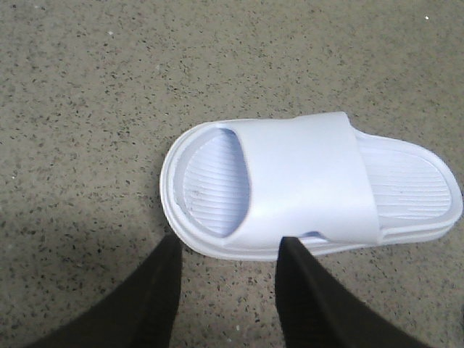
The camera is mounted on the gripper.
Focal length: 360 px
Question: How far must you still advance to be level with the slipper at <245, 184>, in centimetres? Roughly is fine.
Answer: 10

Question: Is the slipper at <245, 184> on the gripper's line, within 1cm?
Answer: No.

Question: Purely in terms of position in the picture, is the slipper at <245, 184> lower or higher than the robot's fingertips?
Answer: Higher.

